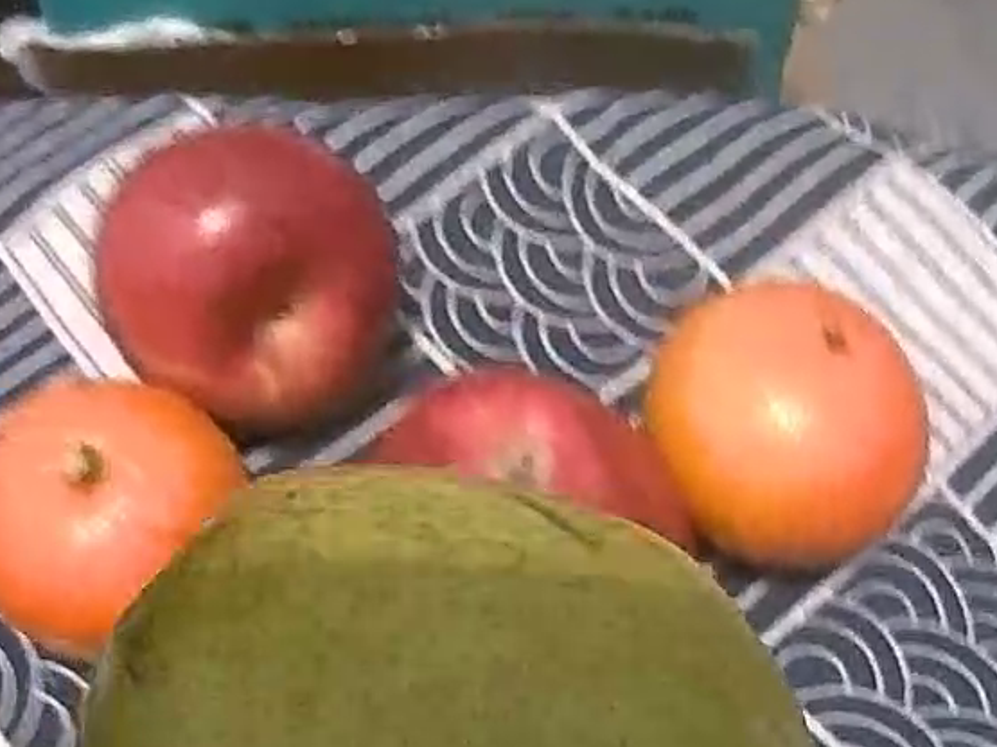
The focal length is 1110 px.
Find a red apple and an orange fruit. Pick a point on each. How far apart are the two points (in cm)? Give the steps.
Red apple: at (241, 250), depth: about 23.0 cm
Orange fruit: at (780, 397), depth: about 22.3 cm
Difference across the image: about 11.7 cm
Depth difference = 23.0 - 22.3 = 0.7 cm
Distance = sqrt(difference across the image^2 + depth difference^2) = sqrt(11.7^2 + 0.7^2) = 11.7 cm
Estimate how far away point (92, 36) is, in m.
0.445
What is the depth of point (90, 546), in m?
0.211
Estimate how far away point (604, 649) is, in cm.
8.7
